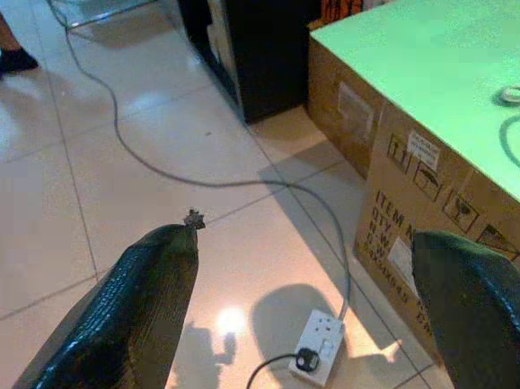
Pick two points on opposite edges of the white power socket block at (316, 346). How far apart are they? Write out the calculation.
Real size ≈ 7.7 cm
Edge pixels: (299, 339), (336, 355)
Size in the image = √((336 - 299)² + (355 - 339)²) = 40 px
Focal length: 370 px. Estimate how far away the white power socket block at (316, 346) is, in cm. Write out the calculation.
Distance from the camera = focal length × real size / size in the image = 370 × 7.7 / 40 = 71.2 cm
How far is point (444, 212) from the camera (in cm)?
49.9
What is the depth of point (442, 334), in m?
0.085
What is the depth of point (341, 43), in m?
0.434
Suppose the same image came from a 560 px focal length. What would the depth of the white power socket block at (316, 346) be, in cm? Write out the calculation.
Distance from the camera = focal length × real size / size in the image = 560 × 7.7 / 40 = 107.8 cm
